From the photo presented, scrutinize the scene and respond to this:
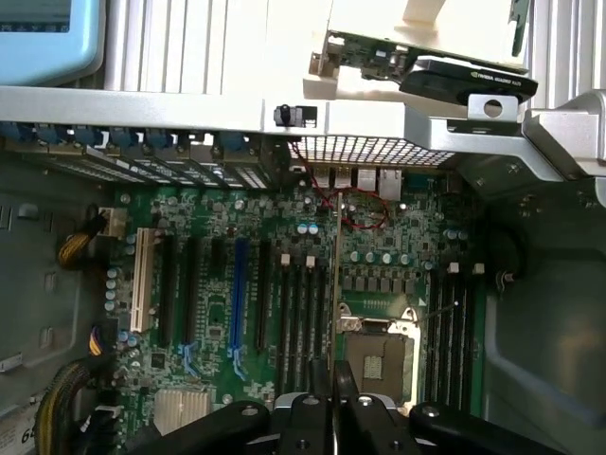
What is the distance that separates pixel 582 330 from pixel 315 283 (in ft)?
0.598

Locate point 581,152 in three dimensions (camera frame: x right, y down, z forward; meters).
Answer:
(0.128, -0.036, 0.168)

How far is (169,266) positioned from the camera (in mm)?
318

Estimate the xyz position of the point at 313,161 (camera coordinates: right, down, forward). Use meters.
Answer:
(0.009, -0.054, 0.287)

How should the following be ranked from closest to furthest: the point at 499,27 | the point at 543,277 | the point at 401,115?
the point at 401,115
the point at 543,277
the point at 499,27

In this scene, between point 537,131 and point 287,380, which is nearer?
point 537,131

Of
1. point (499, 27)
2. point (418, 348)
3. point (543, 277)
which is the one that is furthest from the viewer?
point (499, 27)

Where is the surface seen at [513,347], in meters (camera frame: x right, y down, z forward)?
(0.158, 0.086, 0.275)

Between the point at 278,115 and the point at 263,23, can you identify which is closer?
the point at 278,115

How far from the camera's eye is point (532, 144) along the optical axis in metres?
0.182

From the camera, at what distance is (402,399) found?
1.016 ft

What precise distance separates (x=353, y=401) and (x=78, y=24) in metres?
0.367

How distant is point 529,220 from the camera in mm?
256

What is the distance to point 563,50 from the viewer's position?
0.340m

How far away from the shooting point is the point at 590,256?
20.0 centimetres

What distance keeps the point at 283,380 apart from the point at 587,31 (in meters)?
0.417

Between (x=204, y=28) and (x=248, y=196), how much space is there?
0.169 m

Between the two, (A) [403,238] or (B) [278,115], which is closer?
(B) [278,115]

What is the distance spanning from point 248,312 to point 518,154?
0.230 metres

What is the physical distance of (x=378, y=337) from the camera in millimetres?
313

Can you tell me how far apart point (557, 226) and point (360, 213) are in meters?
0.142

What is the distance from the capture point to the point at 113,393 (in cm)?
31.4

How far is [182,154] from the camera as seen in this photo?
0.702ft
